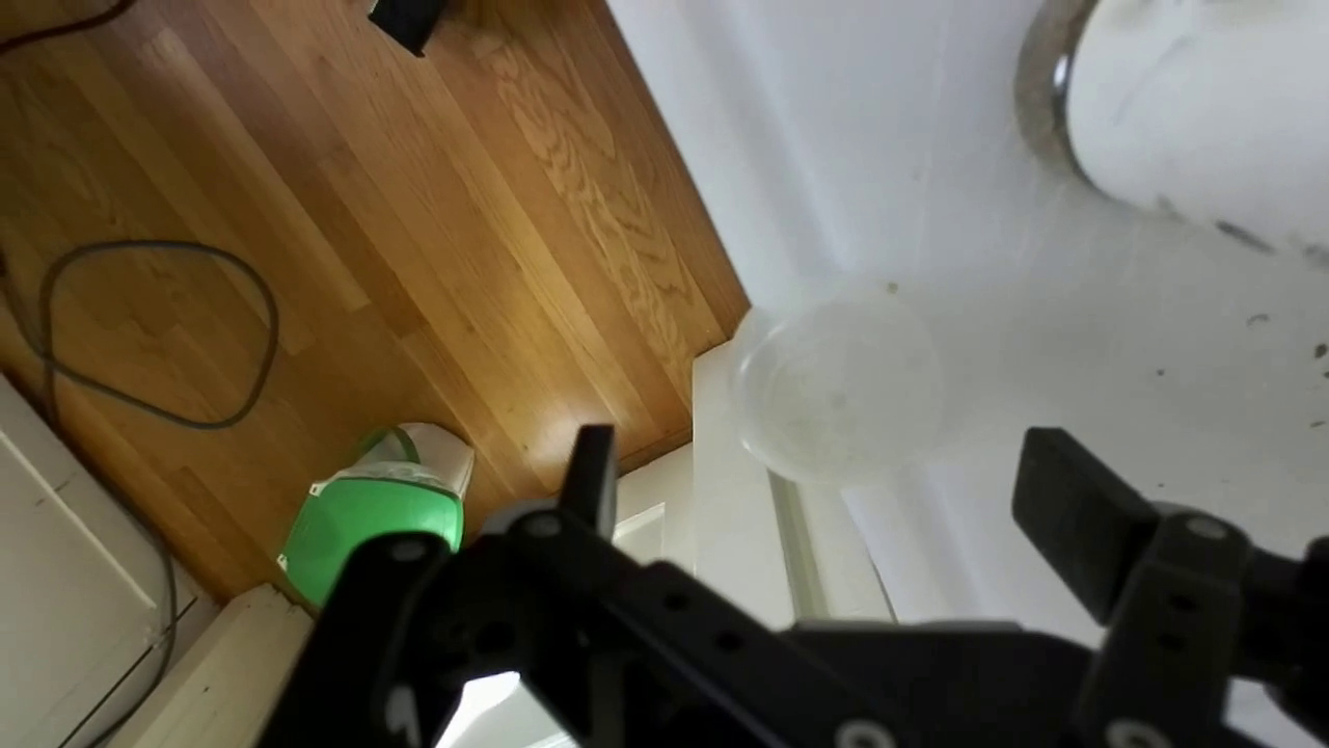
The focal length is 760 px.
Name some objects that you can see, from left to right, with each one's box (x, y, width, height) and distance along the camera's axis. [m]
1. green dustpan: [278, 477, 185, 130], 1.084 m
2. clear plastic lid: [732, 279, 211, 207], 0.174 m
3. white cylindrical container: [1016, 0, 313, 271], 0.095 m

